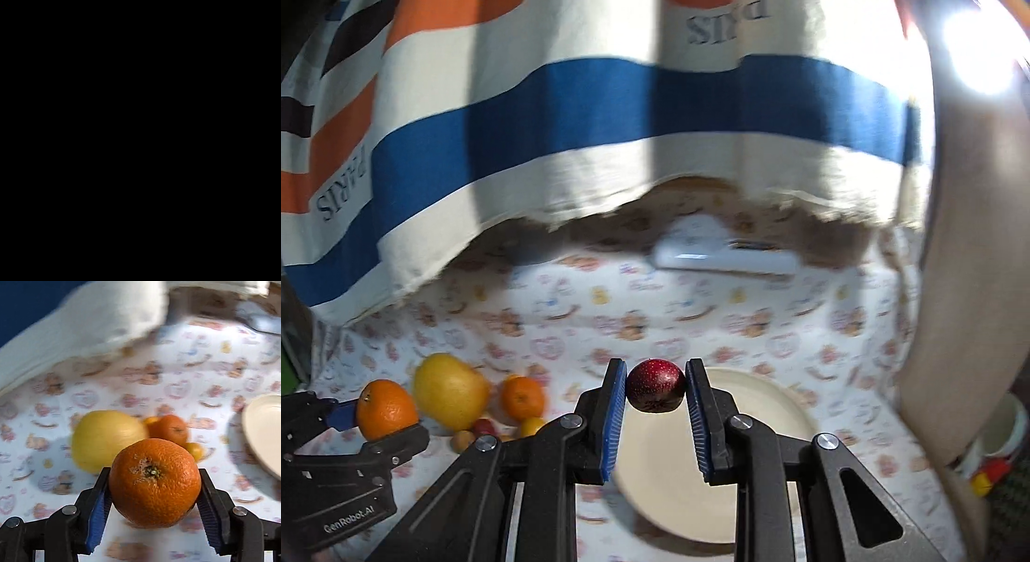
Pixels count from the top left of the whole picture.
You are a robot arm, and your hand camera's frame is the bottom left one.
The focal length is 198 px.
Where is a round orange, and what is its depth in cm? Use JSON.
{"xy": [155, 482], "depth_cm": 8.6}
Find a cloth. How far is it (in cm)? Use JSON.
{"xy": [217, 373], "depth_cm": 27.2}
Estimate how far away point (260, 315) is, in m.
0.232
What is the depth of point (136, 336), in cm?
11.8
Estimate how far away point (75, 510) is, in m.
0.073
